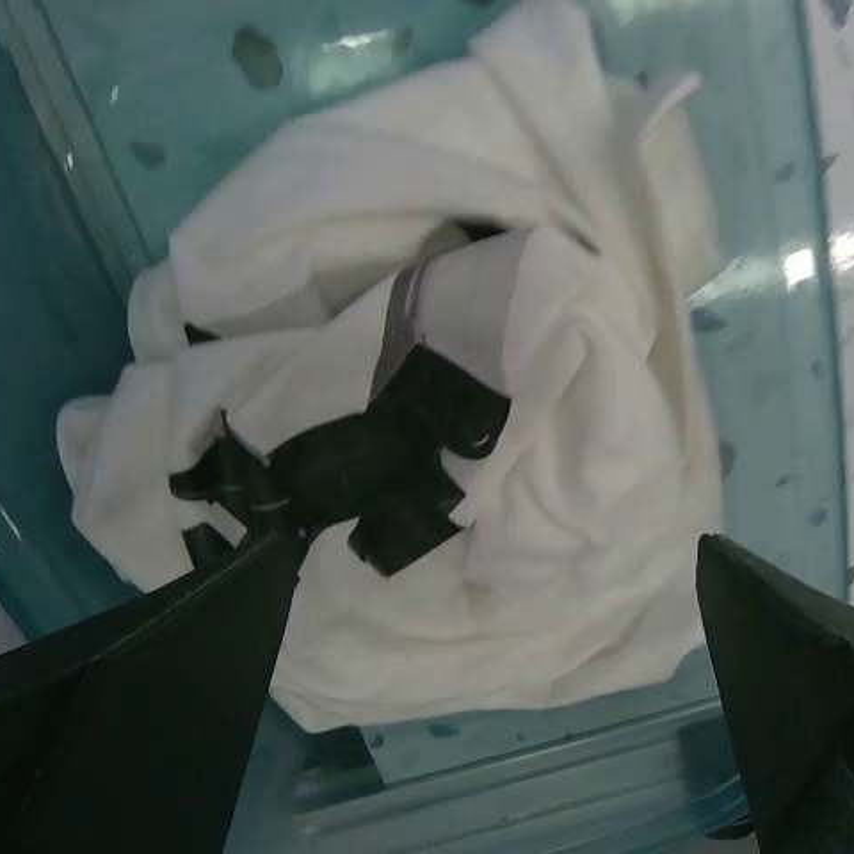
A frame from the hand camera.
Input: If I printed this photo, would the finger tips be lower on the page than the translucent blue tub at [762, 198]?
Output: Yes.
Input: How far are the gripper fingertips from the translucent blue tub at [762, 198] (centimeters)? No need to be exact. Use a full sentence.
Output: The translucent blue tub at [762, 198] sits 19 centimeters from the gripper's fingertips.
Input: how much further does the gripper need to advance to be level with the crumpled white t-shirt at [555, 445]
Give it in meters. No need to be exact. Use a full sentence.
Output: The approach depth from the fingertips to the crumpled white t-shirt at [555, 445] is about 0.07 meters.
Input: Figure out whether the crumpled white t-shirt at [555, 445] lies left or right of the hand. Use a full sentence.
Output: In this image, the crumpled white t-shirt at [555, 445] sits on the gripper's right.
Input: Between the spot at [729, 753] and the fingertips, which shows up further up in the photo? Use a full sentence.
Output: In the photo, the fingertips appear further up.
